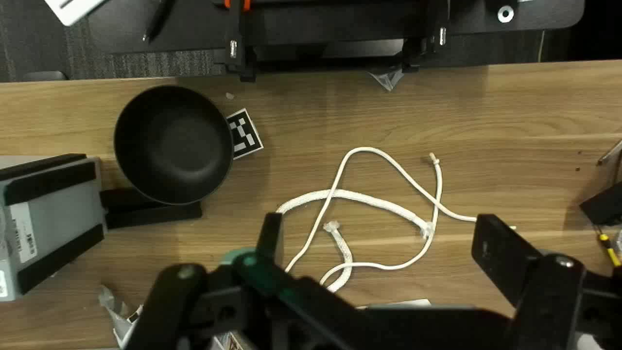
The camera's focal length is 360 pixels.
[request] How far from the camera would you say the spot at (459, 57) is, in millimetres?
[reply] 1276
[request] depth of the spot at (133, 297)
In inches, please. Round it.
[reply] 25
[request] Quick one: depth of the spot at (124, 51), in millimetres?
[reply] 457
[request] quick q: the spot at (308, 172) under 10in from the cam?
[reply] no
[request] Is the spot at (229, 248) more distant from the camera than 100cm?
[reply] no
